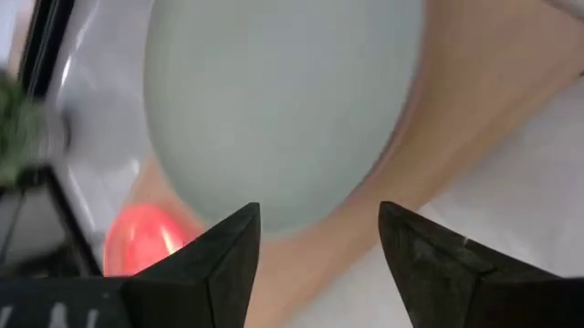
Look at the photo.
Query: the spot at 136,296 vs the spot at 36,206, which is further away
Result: Comparing the spot at 136,296 with the spot at 36,206, the object at greater depth is the spot at 36,206.
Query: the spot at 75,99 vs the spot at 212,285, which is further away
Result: Comparing the spot at 75,99 with the spot at 212,285, the object at greater depth is the spot at 75,99.
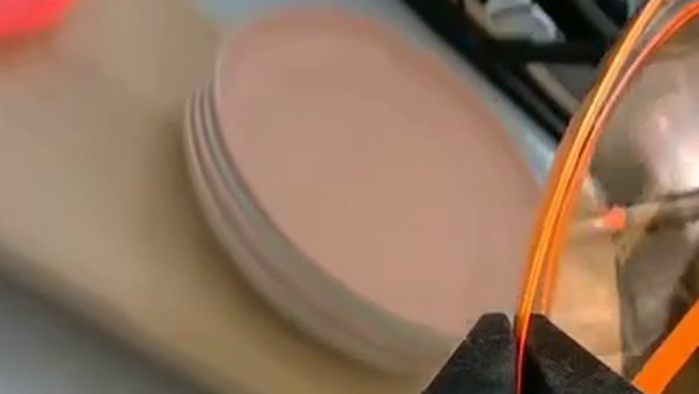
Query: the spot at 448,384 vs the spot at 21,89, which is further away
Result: Comparing the spot at 448,384 with the spot at 21,89, the object at greater depth is the spot at 21,89.
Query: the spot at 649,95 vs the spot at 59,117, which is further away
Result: Comparing the spot at 649,95 with the spot at 59,117, the object at greater depth is the spot at 59,117.
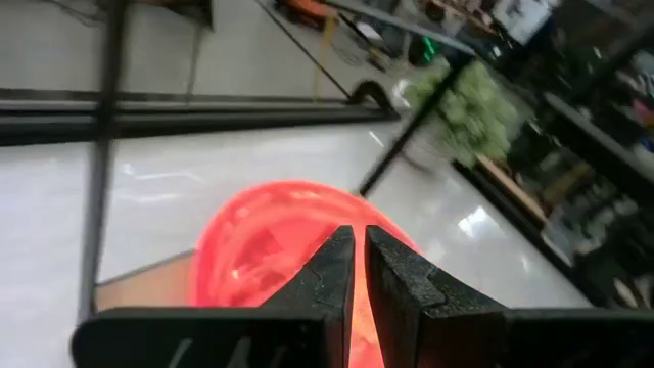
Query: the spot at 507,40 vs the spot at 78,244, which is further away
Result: Comparing the spot at 507,40 with the spot at 78,244, the object at greater depth is the spot at 507,40.
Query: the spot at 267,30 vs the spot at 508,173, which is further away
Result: Comparing the spot at 267,30 with the spot at 508,173, the object at greater depth is the spot at 267,30.
